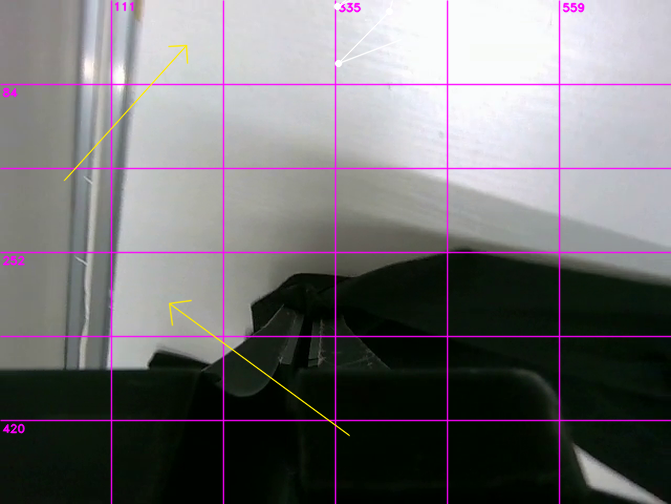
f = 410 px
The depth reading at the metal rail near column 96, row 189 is 28 centimeters.
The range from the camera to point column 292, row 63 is 23 centimeters.
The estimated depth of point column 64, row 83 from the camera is 26 centimeters.
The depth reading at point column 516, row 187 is 24 centimeters.
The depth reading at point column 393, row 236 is 26 centimeters.
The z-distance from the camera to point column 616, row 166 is 23 centimeters.
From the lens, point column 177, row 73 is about 24 centimeters away.
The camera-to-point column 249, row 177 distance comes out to 26 centimeters.
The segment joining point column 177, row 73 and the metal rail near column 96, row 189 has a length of 10 centimeters.
